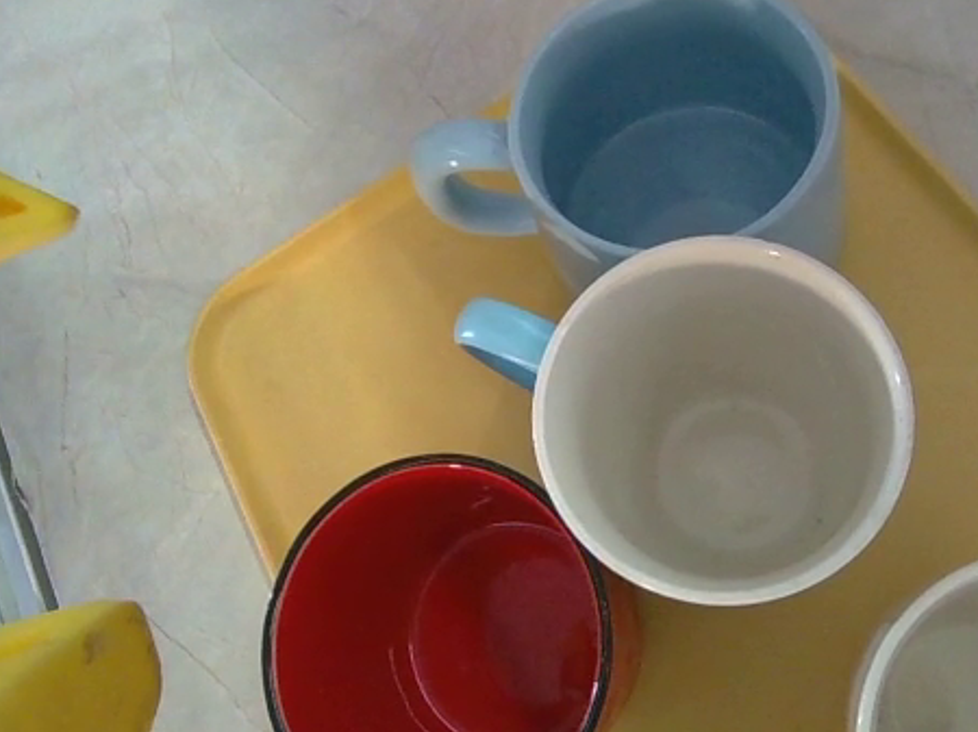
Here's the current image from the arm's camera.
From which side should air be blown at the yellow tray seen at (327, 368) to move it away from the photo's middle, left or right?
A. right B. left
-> A.
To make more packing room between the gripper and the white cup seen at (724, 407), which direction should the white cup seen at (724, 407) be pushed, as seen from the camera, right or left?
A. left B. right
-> B.
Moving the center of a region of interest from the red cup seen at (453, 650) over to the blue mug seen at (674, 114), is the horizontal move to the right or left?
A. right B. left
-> A.
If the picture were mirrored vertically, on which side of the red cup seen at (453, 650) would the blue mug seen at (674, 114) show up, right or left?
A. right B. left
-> A.
